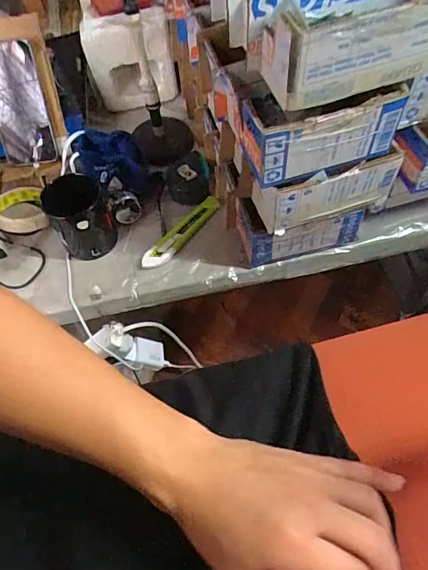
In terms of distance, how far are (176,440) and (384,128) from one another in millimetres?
361

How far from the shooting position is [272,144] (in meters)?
0.400

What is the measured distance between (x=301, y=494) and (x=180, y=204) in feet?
1.597

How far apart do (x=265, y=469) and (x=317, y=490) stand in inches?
1.29

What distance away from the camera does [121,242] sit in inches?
24.89

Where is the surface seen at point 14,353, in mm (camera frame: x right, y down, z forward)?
(-120, 42, 254)

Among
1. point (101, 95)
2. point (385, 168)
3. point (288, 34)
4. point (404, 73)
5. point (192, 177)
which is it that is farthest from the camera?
point (101, 95)

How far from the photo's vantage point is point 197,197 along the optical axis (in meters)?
0.653

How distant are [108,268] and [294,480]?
0.439m

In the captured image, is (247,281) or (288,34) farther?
(247,281)

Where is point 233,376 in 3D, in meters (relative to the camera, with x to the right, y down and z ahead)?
(0.017, 0.081, 0.370)

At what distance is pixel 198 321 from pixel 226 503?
1.146m

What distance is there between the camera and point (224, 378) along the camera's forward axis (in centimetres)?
37.0

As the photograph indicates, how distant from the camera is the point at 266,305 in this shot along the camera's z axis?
135.3 centimetres

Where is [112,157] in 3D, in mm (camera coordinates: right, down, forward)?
(-147, -186, 613)

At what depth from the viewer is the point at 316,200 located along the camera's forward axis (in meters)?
0.480

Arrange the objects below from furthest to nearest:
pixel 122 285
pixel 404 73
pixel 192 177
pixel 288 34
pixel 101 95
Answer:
pixel 101 95
pixel 192 177
pixel 122 285
pixel 404 73
pixel 288 34

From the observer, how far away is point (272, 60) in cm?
38.8

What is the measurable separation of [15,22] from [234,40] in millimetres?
374

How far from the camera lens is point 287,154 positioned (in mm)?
415

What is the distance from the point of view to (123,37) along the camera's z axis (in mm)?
664

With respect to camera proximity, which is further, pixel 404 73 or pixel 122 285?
pixel 122 285

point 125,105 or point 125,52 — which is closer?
point 125,52
